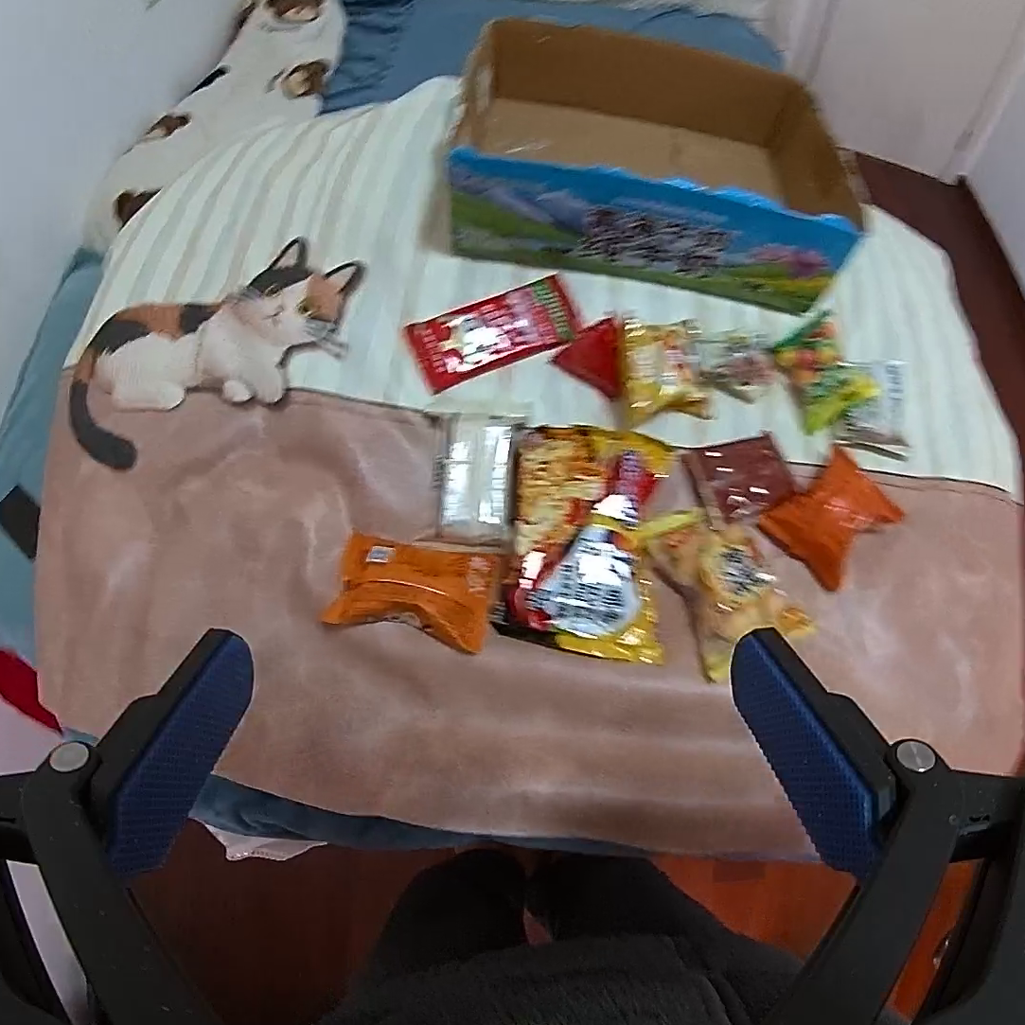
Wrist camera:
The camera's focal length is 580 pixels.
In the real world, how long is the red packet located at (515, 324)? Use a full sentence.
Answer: End to end, the red packet located at (515, 324) spans about 118 mm.
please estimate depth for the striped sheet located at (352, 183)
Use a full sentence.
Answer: The striped sheet located at (352, 183) lies at roughly 446 mm from the camera.
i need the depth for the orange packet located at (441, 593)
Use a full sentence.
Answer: The distance from the camera to the orange packet located at (441, 593) comes out to 345 mm.
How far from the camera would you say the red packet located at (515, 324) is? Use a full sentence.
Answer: The depth of the red packet located at (515, 324) is 399 mm.
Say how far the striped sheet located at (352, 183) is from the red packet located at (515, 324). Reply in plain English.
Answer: Straight-line distance, the striped sheet located at (352, 183) to the red packet located at (515, 324): 202 mm.
